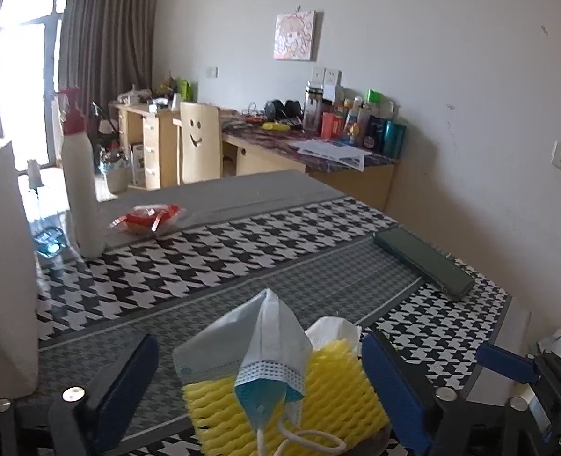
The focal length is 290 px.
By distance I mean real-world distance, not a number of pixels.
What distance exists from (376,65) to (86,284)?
1296mm

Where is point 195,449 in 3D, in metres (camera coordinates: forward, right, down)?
(0.137, -0.052, 0.139)

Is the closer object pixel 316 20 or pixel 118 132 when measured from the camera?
pixel 316 20

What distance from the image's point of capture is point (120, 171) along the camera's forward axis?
2.184 meters

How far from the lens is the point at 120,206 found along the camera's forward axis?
0.411m

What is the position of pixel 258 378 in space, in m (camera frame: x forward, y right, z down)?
(0.101, -0.008, 0.058)

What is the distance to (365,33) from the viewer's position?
105.1 centimetres

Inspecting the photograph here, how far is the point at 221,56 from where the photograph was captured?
1.877 metres

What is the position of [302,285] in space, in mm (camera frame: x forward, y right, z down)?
(305, 24, 62)

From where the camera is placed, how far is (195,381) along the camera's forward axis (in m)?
0.173

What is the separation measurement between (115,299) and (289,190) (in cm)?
38.9

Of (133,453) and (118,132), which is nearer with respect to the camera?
(133,453)

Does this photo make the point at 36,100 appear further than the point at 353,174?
Yes

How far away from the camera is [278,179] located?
60.3 cm

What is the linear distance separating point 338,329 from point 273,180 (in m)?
0.427

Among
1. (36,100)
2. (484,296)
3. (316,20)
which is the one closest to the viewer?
(484,296)

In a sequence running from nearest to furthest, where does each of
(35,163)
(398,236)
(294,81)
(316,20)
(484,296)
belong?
(35,163), (484,296), (398,236), (316,20), (294,81)

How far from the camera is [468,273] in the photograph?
383 millimetres

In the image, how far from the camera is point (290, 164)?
796mm

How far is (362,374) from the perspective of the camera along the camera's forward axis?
159mm

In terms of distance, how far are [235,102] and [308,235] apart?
175.8 centimetres

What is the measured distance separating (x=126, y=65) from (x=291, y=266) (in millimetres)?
3711

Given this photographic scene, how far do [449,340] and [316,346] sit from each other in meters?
0.169
